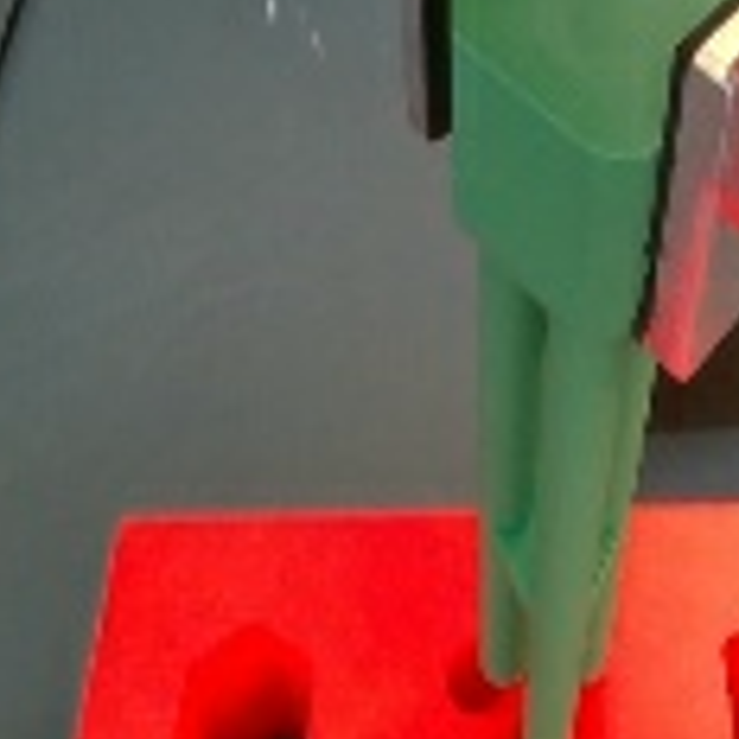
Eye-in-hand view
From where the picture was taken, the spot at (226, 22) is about 0.471 m away.
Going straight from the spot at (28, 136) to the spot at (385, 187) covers 0.153 m.
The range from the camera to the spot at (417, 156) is 0.417 m.
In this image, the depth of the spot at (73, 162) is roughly 0.433 m.
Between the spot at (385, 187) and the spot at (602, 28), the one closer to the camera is the spot at (602, 28).
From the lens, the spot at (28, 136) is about 0.442 m away.
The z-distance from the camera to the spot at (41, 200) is 0.422 m.
